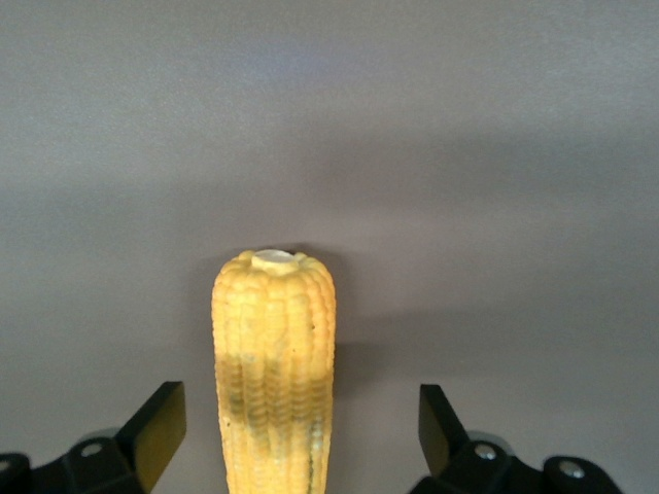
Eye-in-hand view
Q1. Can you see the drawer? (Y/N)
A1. N

